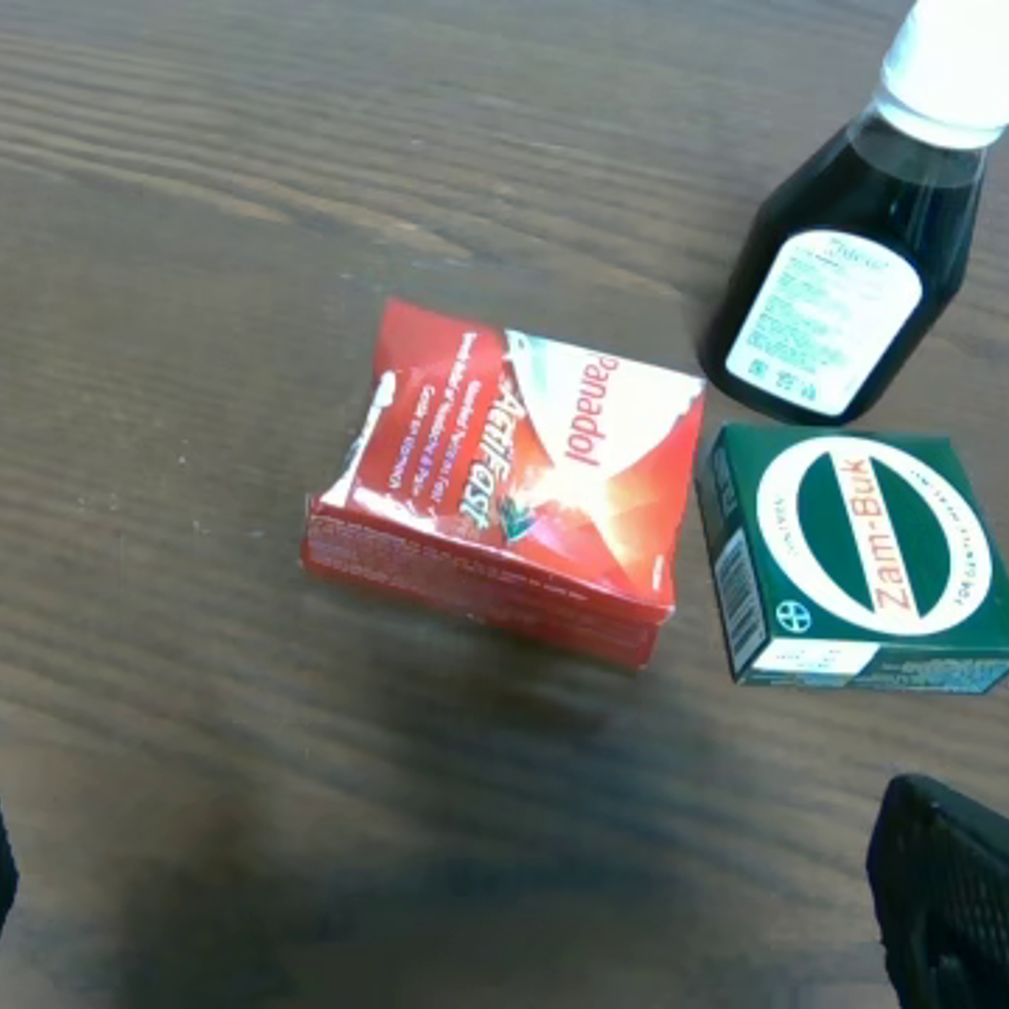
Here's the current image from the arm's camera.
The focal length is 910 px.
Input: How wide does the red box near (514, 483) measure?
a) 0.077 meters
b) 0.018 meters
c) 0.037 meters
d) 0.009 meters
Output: a) 0.077 meters
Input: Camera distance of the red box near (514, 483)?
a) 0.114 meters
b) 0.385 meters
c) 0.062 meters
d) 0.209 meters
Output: d) 0.209 meters
